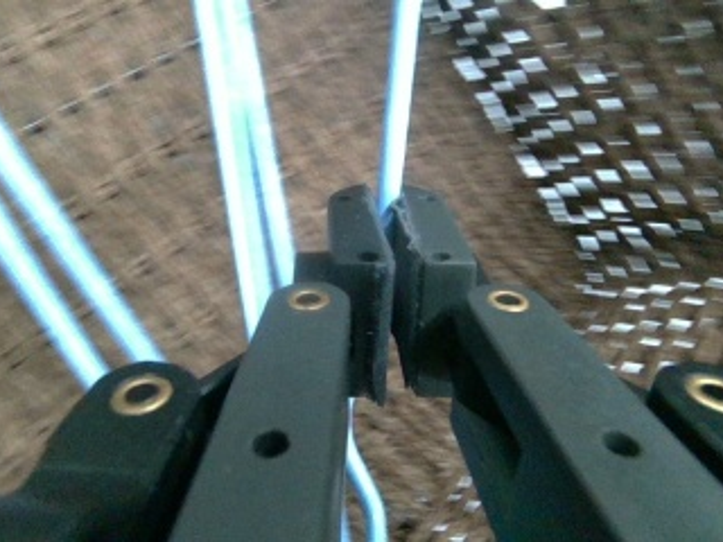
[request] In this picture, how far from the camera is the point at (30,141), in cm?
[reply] The depth is 14.3 centimeters.
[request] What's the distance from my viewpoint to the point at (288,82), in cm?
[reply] It's about 18.4 centimeters away.
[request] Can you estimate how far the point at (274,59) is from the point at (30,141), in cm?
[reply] ~8.8 centimeters
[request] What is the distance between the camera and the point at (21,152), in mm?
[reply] 141 millimeters or so.
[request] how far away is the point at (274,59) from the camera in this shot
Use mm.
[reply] The camera is 182 millimeters from the point at (274,59).
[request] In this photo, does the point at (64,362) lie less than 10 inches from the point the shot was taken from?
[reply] Yes.
